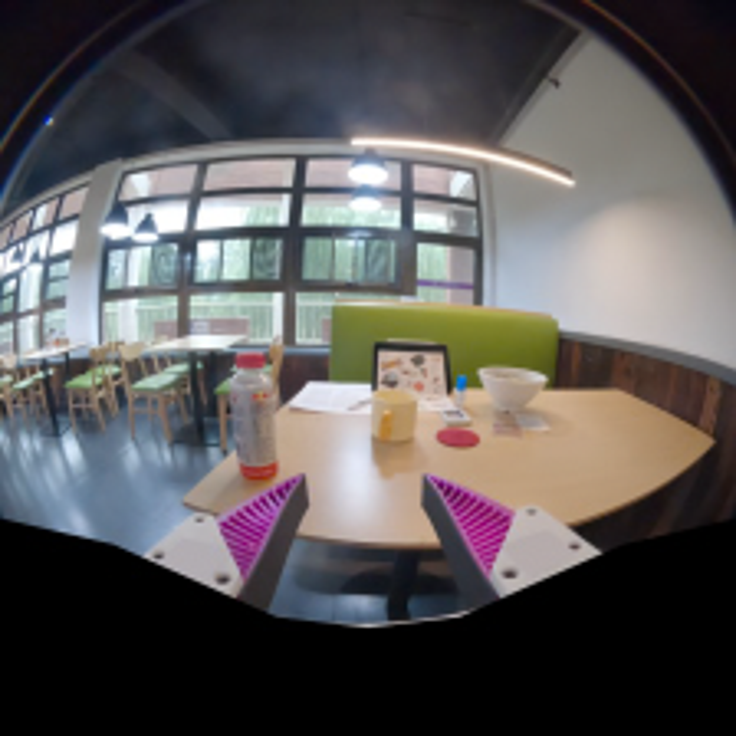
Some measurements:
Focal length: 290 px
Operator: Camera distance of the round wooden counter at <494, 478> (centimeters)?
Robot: 39.5 centimeters.
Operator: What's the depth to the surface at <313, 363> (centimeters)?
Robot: 299.0 centimeters.
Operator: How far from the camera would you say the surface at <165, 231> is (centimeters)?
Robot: 240.8 centimeters.
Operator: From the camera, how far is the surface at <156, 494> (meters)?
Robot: 1.145 meters.
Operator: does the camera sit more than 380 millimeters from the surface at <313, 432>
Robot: Yes.
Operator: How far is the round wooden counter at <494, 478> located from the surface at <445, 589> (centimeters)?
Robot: 74.3 centimeters.
